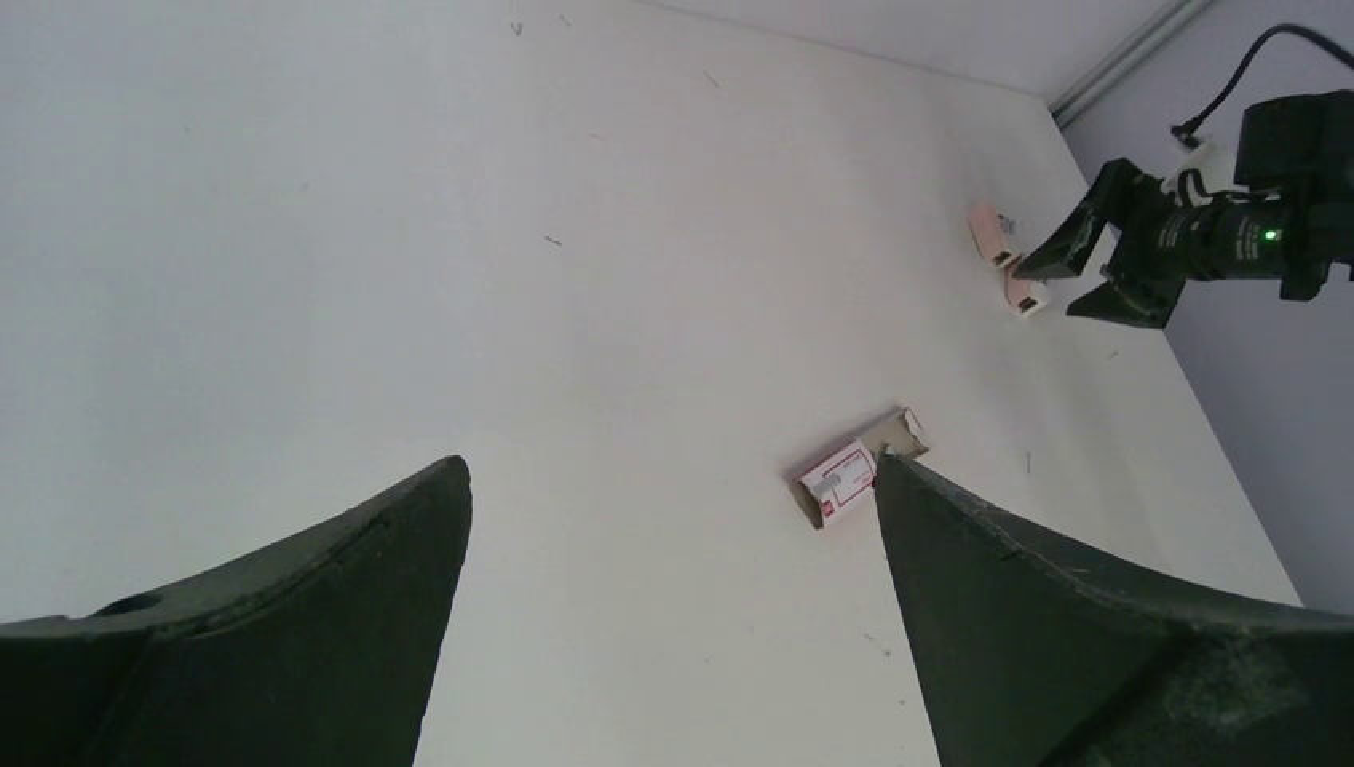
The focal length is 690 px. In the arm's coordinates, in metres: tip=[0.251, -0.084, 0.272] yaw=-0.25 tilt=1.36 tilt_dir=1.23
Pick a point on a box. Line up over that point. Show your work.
Box: pixel (839, 478)
Where the gripper would land: (488, 625)
Gap right in the image ≈ 0.226 m
Gap up in the image ≈ 0.107 m
Image right, in the arm's axes = (cos(yaw), sin(yaw)) = (cos(-0.25), sin(-0.25)) = (0.969, -0.247)
Image up, in the arm's axes = (-sin(yaw), cos(yaw)) = (0.247, 0.969)
Move = gap right × image right + gap up × image up = 0.226 × (0.969, -0.247) + 0.107 × (0.247, 0.969) = (0.245, 0.048) m
Target = tip + move = (0.251, -0.084) + (0.245, 0.048) = (0.496, -0.036) m
Length of the move = √(0.245² + 0.048²) = 0.250 m
Lined up before the move (within 0.02 m)? 0.250 ≥ 0.02, so no
